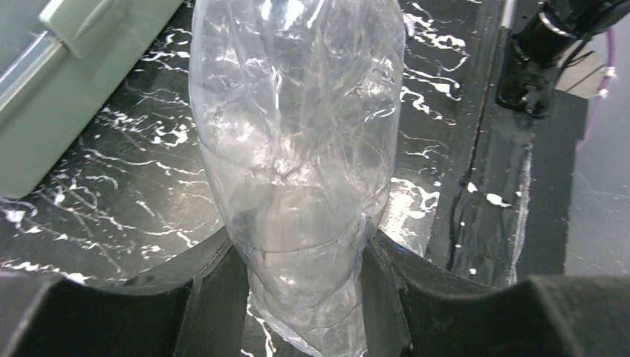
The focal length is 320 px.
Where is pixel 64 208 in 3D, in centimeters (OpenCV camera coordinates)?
(-27.9, 3.1, 36.1)

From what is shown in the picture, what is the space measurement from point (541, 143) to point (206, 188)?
417 mm

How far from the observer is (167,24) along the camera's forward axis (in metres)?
0.445

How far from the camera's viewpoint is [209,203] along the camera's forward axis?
36.7 cm

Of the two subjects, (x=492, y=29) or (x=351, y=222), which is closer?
(x=351, y=222)

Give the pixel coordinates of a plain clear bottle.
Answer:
(296, 134)

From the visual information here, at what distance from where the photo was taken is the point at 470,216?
372mm

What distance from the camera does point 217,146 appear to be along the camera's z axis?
0.073m

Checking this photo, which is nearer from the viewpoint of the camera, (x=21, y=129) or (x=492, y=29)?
(x=21, y=129)

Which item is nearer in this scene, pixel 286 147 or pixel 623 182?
pixel 286 147

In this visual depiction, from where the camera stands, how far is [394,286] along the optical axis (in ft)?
0.248

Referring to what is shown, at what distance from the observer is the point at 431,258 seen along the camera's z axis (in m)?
0.357

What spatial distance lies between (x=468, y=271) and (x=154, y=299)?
0.372 metres

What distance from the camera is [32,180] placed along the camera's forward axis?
35.0 cm

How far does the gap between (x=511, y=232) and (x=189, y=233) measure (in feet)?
1.197

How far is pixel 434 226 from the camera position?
36.8 centimetres

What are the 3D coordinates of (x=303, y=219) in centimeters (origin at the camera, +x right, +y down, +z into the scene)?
(-0.1, 0.9, 7.7)

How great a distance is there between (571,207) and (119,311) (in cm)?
47.0
